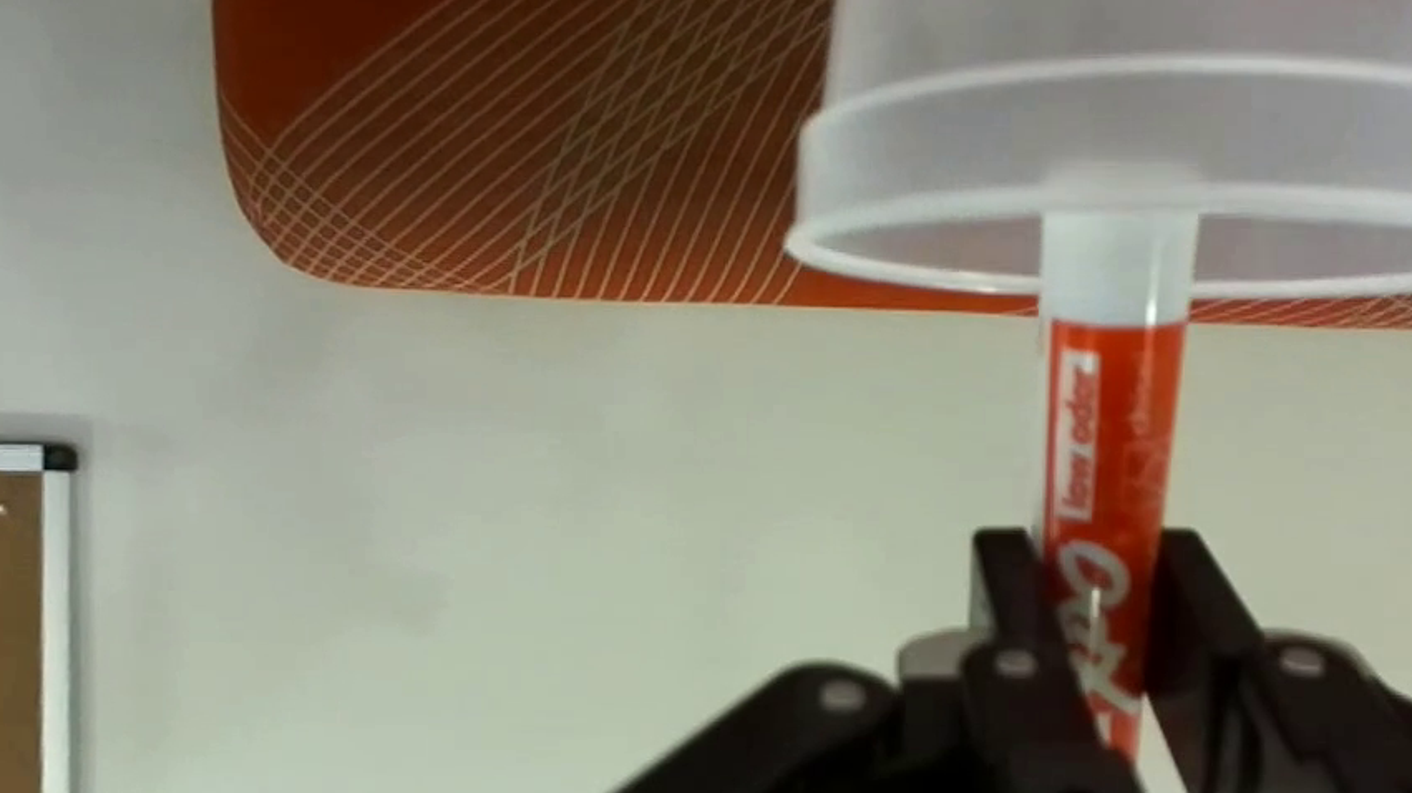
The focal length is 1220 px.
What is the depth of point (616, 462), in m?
0.992
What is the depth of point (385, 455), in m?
0.976
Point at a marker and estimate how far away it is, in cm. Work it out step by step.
Pixel: (1114, 432)
Edge pixels: (1043, 483), (1166, 486)
Size in the image = sqrt((1166 - 1043)^2 + (486 - 483)^2) = 123 px
True size ≈ 1.5 cm
Depth = focal length * true size / size in the image = 1220 * 1.5 / 123 = 14.9 cm
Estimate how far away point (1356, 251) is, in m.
0.173
